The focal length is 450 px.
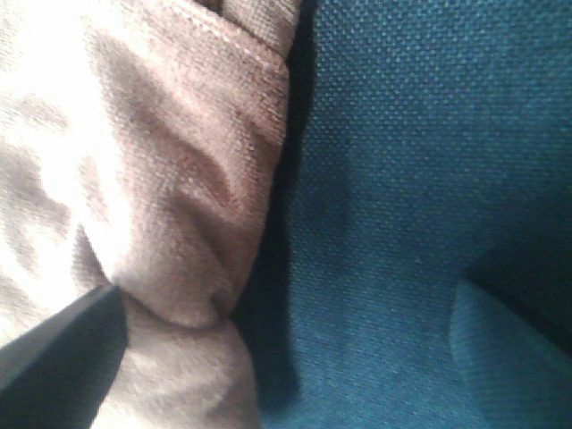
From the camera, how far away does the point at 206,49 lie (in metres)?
0.106

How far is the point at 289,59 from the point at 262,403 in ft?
0.389

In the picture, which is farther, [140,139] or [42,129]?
[42,129]

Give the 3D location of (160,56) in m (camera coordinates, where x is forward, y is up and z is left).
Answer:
(0.109, 0.034, 0.030)

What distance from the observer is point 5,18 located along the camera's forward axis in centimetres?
14.0

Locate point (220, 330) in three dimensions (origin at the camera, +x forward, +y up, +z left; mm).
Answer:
(125, -36, 18)

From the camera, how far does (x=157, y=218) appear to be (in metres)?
0.110

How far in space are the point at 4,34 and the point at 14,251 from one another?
0.068m

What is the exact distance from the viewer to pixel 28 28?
0.134m

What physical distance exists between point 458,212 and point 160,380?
0.292 feet

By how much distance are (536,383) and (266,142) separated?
0.077 meters

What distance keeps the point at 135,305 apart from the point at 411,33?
0.094 meters

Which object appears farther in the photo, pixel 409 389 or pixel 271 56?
pixel 409 389

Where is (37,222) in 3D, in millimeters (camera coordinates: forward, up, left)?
(138, -7, 76)

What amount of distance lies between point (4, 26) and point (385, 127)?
121mm

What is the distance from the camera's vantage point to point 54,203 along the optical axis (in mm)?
137

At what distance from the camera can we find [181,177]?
0.110m

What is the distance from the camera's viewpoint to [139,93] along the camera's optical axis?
0.111 meters

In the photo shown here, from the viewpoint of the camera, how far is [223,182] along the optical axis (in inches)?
4.54

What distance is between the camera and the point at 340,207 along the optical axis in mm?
126
